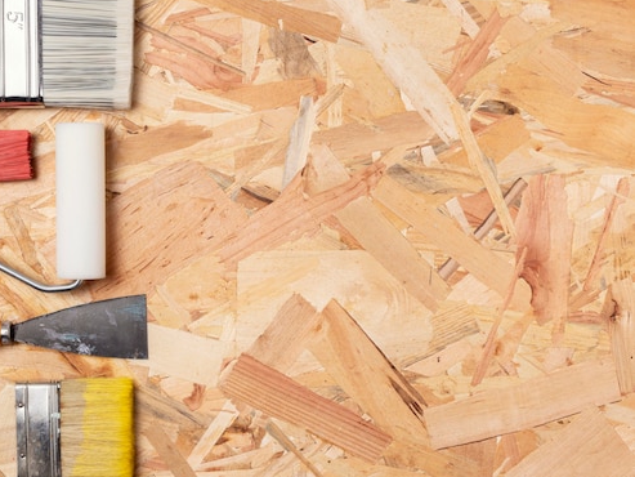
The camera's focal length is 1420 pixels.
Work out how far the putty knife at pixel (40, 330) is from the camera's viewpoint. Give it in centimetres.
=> 105.1 cm
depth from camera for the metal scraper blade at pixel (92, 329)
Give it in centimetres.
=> 105.3 cm
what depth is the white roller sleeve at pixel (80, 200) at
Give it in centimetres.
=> 102.8 cm
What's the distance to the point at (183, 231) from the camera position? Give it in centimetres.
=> 106.8 cm
